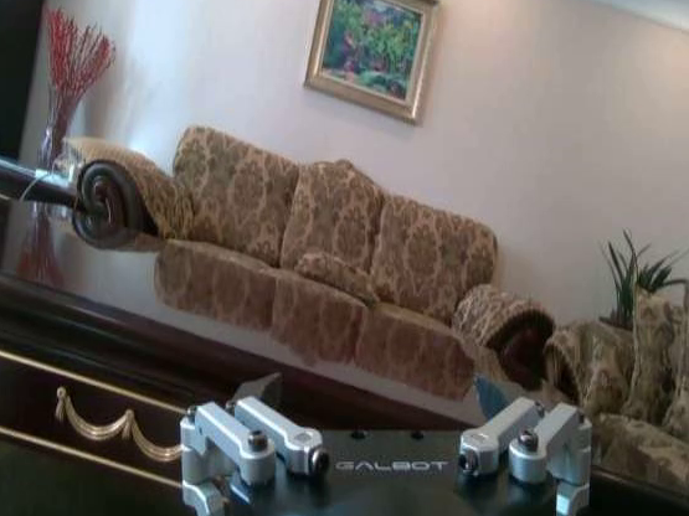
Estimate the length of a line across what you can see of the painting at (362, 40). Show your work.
True span ≈ 77.9 cm
Edge pixels: (316, 32), (428, 53)
Span in pixels = √((428 - 316)² + (53 - 32)²) = 114 px
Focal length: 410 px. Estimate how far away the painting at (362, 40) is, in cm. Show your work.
Depth = focal length × true span / span in pixels = 410 × 77.9 / 114 = 280.2 cm
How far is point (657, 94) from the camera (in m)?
2.860
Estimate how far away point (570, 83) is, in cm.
283.7
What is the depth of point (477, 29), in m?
2.813
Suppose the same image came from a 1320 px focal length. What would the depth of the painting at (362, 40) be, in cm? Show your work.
Depth = focal length × true span / span in pixels = 1320 × 77.9 / 114 = 902.0 cm
